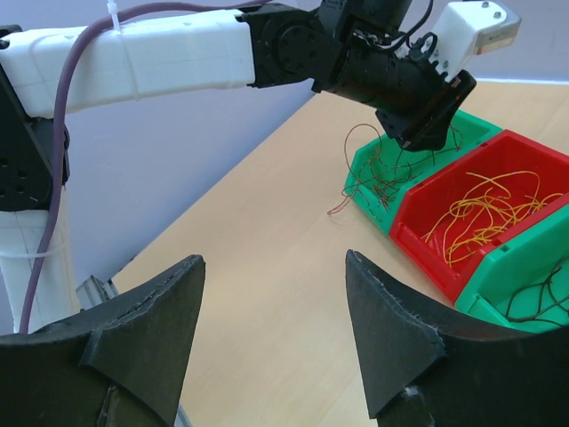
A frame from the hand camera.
[request] Estimate depth: the point at <213, 360>. (Unit: millimeters) Answer in JSON.
[reply] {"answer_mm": 455}
[request] How far back from the lens is the point at <513, 341> (millimeters)? Answer in JSON.
[reply] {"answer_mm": 41}
[request] At what distance from the camera does the point at <59, 223> appear (millimeters)? Answer in JSON.
[reply] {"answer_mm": 330}
[request] Which one is closer up, the point at <132, 187> or the point at <59, 229>? Answer in JSON.
[reply] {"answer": "point at <59, 229>"}
[request] depth of the point at <27, 169>
(Unit: millimeters) Answer in JSON.
[reply] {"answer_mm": 268}
[request] Please report the distance between the lens and the point at <256, 190>. (Unit: millimeters) Answer in JSON.
[reply] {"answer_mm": 685}
